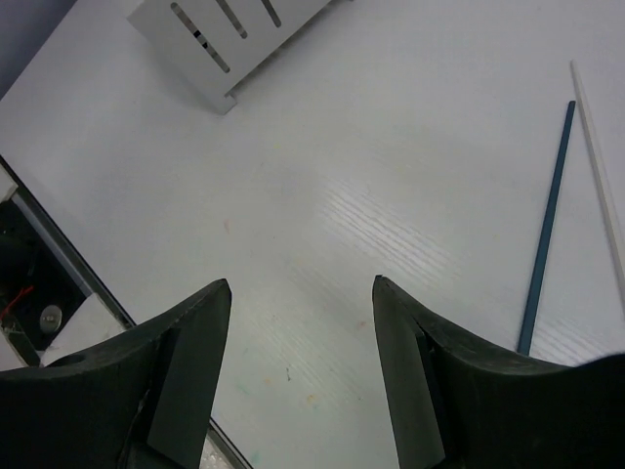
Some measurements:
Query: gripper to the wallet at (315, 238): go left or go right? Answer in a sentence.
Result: I can't spot any wallet.
Query: Measured only along the gripper's pointing direction, how far away from the fingertips is the white stick at (601, 185)? Tell me briefly.
Result: 10.8 cm ahead.
